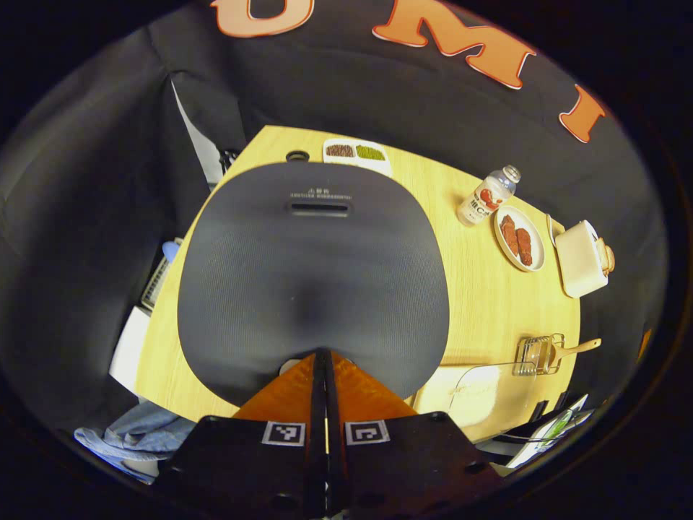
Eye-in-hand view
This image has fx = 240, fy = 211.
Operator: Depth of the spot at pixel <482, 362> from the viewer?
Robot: 0.356 meters
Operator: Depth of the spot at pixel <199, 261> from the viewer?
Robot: 0.158 meters
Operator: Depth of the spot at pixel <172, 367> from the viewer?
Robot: 0.257 meters
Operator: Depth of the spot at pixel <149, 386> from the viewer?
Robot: 0.224 meters
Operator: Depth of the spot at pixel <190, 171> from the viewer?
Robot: 0.823 meters
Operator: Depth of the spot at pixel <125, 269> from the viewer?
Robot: 0.598 meters
